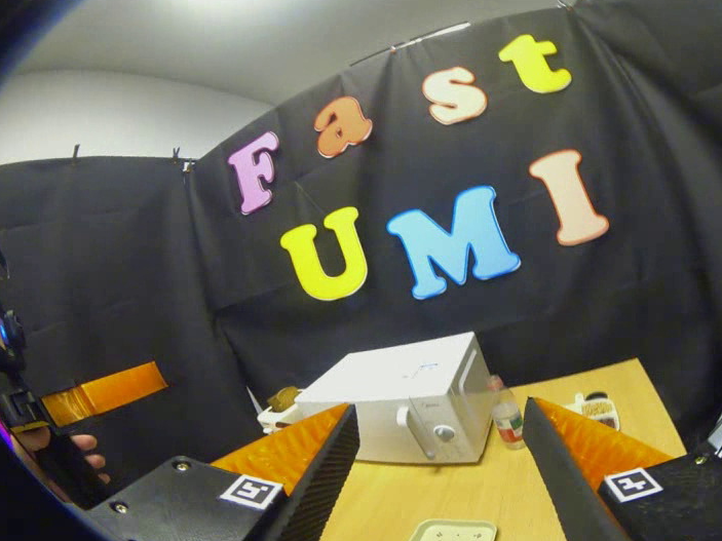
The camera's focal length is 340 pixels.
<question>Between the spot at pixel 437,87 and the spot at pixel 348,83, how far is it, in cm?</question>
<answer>36.3 centimeters</answer>
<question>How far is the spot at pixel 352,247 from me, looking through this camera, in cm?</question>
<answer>110.3 centimeters</answer>
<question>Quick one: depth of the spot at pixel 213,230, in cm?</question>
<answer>139.7 centimeters</answer>
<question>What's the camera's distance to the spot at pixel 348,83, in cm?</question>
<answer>109.1 centimeters</answer>
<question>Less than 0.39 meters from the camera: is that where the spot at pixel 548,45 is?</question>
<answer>no</answer>
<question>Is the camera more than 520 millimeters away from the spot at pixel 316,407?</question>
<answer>yes</answer>
